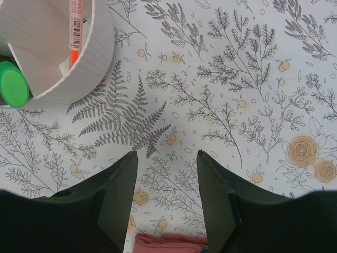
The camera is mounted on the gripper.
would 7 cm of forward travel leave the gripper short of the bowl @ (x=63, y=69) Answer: Yes.
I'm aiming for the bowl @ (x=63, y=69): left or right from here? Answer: Left.
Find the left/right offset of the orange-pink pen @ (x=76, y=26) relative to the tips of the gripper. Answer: Left by 7.2 cm.
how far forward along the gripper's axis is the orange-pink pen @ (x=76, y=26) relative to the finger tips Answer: Approx. 8.4 cm.
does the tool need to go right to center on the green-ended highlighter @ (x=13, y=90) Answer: No.
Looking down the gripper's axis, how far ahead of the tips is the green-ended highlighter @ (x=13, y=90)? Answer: Approx. 2.2 cm.
